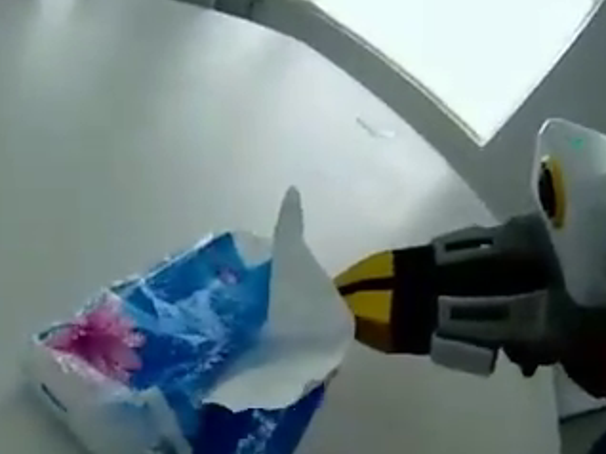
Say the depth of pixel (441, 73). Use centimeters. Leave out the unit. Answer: 190.7
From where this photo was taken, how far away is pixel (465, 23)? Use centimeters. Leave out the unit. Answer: 176.9
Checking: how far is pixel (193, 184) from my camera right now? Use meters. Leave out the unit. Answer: 0.267
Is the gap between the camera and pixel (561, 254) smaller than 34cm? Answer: Yep.
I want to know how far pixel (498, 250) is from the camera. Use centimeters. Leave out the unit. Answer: 19.7
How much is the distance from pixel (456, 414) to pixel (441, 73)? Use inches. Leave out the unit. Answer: 78.3
